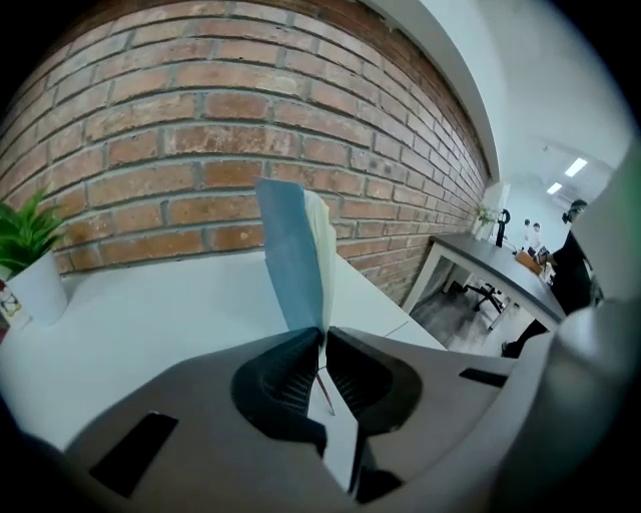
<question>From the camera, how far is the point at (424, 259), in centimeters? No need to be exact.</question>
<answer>The point at (424, 259) sits about 80 cm away.</answer>
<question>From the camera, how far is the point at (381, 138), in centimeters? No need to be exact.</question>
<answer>The point at (381, 138) sits about 33 cm away.</answer>
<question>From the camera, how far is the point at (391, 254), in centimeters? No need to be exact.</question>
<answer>The point at (391, 254) sits about 59 cm away.</answer>
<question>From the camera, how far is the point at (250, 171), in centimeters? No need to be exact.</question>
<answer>The point at (250, 171) sits about 24 cm away.</answer>
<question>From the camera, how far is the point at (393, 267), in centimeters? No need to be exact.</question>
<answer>The point at (393, 267) sits about 64 cm away.</answer>
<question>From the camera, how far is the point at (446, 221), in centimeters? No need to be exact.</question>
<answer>The point at (446, 221) sits about 76 cm away.</answer>
